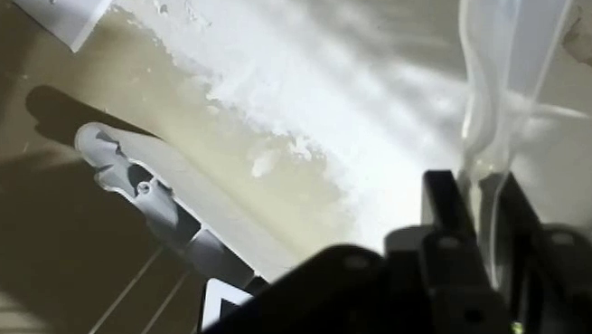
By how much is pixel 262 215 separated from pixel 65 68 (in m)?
0.196

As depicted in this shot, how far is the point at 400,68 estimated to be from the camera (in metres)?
0.479

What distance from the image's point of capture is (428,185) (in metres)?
0.161

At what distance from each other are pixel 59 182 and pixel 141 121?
0.103 meters

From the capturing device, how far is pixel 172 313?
62.5cm

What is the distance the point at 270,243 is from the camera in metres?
0.538

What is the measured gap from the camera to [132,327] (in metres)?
0.643

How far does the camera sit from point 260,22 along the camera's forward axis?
0.488m

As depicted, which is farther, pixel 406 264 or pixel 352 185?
pixel 352 185

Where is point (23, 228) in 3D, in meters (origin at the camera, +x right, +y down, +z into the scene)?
(-0.241, 0.054, 0.621)

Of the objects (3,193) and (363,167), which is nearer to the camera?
(363,167)

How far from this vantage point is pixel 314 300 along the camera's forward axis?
110mm

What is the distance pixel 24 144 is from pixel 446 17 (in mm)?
366

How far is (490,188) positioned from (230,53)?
0.373 meters

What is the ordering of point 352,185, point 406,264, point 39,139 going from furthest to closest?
1. point 39,139
2. point 352,185
3. point 406,264

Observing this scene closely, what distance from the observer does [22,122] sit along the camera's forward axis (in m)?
0.572

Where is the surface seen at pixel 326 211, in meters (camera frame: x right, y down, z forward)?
(0.026, 0.036, 0.544)

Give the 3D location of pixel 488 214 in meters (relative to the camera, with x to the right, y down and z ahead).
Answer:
(0.045, 0.011, 0.153)

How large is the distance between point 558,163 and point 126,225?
0.363 meters

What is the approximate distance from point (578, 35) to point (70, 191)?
0.432 meters

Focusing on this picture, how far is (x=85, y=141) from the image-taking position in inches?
19.32

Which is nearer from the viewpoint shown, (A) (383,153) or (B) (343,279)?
(B) (343,279)

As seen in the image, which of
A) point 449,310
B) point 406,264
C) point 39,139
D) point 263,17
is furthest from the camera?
point 39,139
